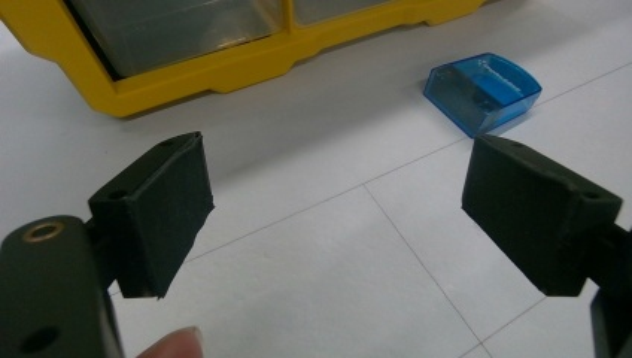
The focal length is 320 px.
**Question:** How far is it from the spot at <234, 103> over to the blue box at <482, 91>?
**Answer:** 6.4 inches

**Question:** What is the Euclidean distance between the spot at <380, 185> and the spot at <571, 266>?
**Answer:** 4.6 inches

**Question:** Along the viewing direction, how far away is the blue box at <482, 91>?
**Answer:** 7.9 inches

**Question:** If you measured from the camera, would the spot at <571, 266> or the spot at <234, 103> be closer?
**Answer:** the spot at <571, 266>

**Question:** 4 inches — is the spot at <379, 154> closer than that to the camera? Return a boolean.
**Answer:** false

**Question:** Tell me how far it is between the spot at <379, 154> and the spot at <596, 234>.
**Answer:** 5.3 inches

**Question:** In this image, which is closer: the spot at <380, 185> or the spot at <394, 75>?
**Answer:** the spot at <380, 185>

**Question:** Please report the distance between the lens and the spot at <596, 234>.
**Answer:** 2.6 inches

